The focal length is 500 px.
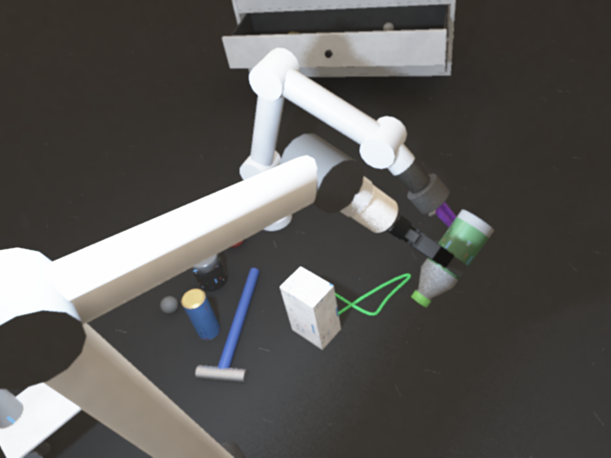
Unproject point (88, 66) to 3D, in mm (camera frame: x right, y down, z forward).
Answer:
(-1023, -766, 2378)

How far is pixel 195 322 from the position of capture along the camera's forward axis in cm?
112.3

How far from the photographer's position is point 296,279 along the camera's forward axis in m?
1.057

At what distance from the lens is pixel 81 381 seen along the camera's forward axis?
1.425ft

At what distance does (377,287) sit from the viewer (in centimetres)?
120.4

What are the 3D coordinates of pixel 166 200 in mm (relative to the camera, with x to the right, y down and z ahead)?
(-434, -90, 1574)

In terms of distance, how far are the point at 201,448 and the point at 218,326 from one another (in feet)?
1.873

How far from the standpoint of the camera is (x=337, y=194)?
62.6 cm

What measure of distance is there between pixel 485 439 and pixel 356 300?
40.5 centimetres

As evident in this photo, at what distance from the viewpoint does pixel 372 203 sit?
0.666 m

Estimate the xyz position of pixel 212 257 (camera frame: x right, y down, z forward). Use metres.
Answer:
(-0.228, 0.070, 1.228)

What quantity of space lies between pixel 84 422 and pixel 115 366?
28.97 inches

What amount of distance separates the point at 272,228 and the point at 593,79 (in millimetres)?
1248

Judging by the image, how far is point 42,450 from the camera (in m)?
1.024

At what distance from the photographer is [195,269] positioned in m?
1.225

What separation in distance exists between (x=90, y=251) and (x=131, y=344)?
0.845 meters

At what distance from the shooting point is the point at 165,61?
230.1cm
